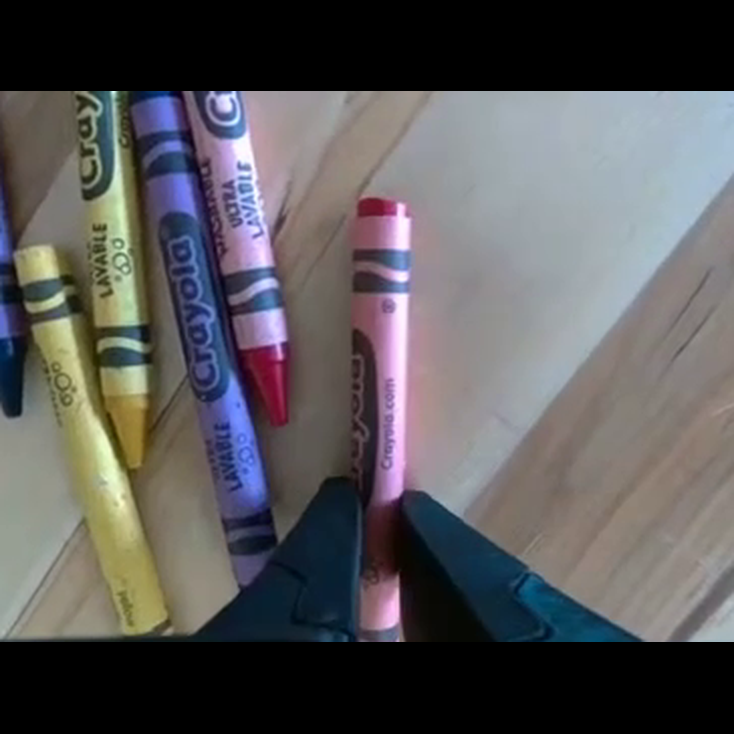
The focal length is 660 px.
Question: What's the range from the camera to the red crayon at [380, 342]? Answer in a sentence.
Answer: The depth is 8.8 cm.

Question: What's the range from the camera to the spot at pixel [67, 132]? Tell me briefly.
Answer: 9.1 cm.

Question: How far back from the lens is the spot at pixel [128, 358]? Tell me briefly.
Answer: 8.9 cm from the camera.

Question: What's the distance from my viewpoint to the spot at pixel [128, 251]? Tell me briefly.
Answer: Somewhere near 8.7 cm.

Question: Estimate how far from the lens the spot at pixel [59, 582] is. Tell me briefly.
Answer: 10.1 cm, roughly.

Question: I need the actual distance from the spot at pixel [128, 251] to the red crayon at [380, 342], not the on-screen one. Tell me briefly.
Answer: Looks like 3.6 cm.

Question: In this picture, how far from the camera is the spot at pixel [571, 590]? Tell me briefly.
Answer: Roughly 10.1 cm from the viewpoint.

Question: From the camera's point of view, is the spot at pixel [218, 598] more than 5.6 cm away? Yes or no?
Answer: yes

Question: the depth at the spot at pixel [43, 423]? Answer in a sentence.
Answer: It's 9.8 cm away.

